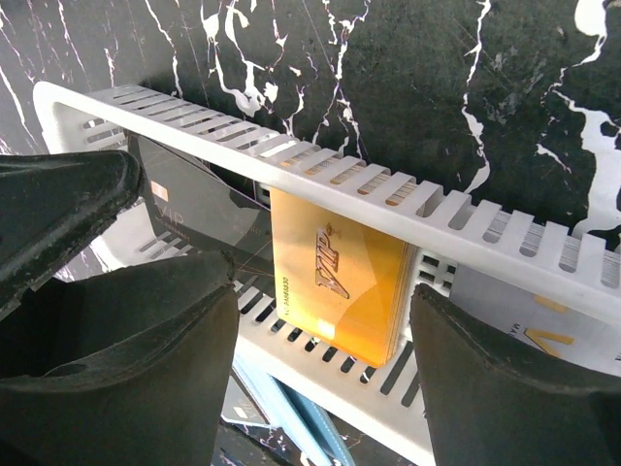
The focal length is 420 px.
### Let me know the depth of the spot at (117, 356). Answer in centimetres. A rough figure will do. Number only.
8

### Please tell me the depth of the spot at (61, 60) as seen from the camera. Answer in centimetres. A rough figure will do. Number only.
24

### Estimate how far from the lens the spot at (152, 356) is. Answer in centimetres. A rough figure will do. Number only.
8

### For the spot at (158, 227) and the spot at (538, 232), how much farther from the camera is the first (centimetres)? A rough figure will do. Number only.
12

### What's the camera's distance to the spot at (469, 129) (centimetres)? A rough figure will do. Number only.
12

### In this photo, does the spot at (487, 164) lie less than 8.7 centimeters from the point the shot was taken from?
nope

